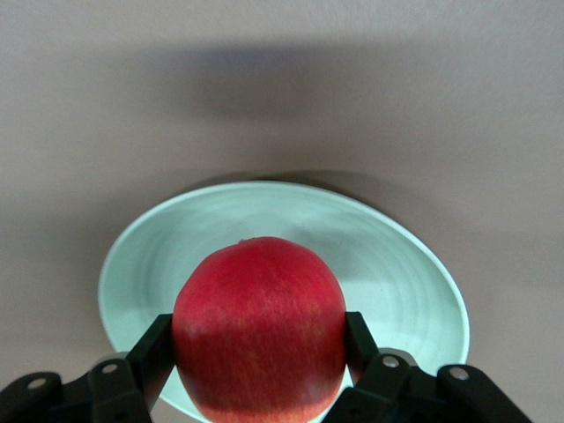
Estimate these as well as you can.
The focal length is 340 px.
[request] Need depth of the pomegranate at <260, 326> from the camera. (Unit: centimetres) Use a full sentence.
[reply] Seen from the camera, the pomegranate at <260, 326> lies at a depth of 11.8 cm.
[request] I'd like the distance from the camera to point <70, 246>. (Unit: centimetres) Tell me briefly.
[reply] Point <70, 246> is at a depth of 22.7 cm.
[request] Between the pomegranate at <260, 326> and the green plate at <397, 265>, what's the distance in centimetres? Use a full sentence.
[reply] Taking depth into account, the pomegranate at <260, 326> and the green plate at <397, 265> are 10.1 cm apart.
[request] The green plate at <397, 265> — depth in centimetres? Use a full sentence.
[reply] Measured from the camera, the green plate at <397, 265> is 19.0 cm away.
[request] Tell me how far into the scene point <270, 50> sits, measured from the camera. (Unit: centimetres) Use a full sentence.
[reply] Judging by eye, point <270, 50> is 15.6 cm from the camera.
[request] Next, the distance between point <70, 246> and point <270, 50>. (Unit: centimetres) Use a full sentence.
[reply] The real-world distance between point <70, 246> and point <270, 50> is approximately 18.2 cm.
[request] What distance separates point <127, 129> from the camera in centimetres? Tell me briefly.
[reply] The scene depth at point <127, 129> is 18.3 cm.
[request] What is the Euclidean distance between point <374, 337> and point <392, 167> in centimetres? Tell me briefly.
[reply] The distance separating point <374, 337> and point <392, 167> is roughly 11.4 cm.
